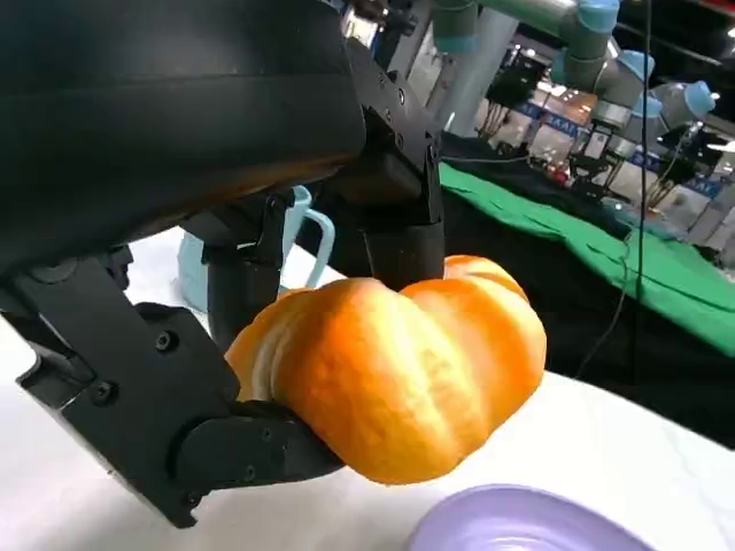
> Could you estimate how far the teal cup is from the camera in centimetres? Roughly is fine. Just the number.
31
